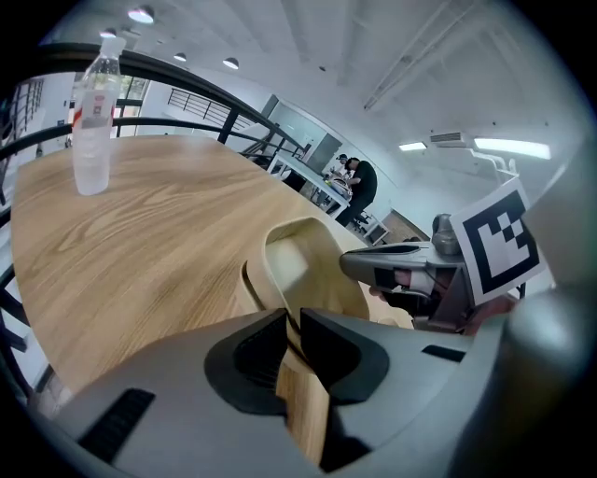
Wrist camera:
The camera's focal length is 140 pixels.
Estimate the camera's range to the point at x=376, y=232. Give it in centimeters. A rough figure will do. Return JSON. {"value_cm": 460}
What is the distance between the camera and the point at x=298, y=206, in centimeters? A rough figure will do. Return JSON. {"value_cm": 52}
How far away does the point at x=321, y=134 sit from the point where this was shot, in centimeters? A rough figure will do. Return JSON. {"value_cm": 480}
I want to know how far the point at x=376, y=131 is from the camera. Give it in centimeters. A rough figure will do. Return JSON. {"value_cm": 342}
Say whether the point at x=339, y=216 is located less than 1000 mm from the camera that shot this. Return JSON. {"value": false}
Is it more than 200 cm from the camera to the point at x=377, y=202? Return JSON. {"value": true}
